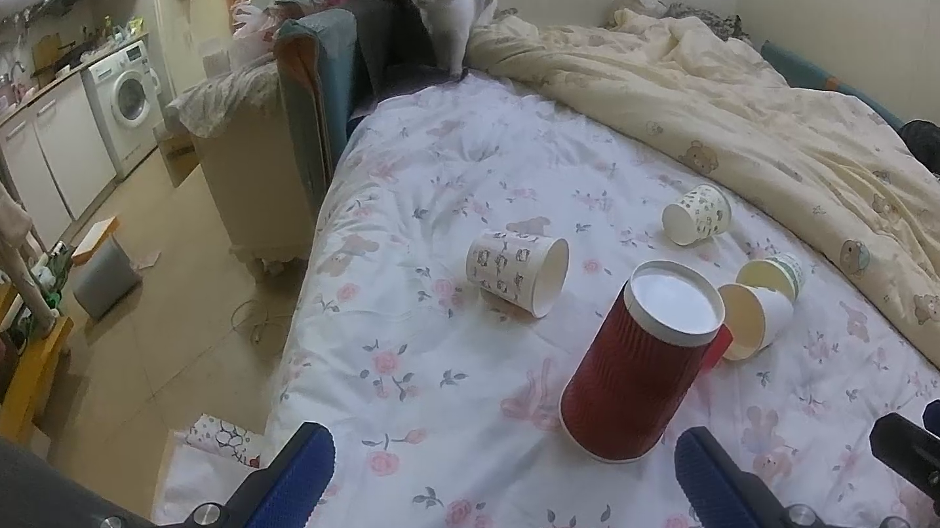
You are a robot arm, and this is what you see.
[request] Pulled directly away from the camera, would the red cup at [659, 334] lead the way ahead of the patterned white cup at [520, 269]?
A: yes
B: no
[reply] B: no
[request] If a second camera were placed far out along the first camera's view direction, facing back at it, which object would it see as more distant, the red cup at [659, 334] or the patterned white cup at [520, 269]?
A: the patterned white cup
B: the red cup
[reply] B: the red cup
